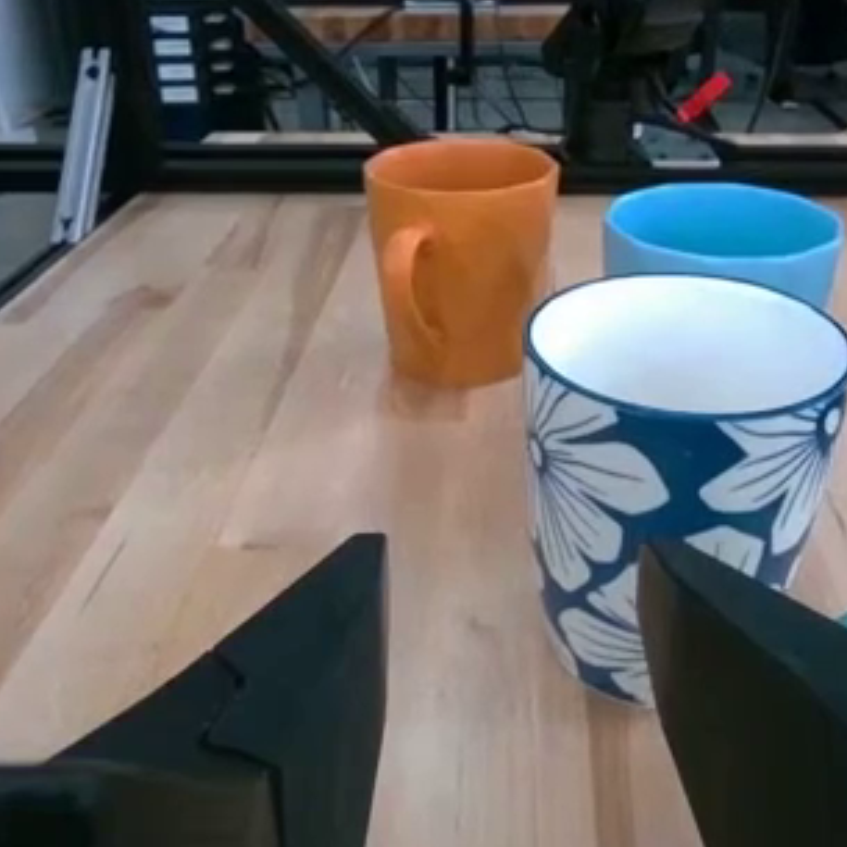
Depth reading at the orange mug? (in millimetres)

383

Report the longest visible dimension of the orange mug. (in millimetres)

121

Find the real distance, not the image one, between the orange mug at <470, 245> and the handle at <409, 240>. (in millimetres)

30

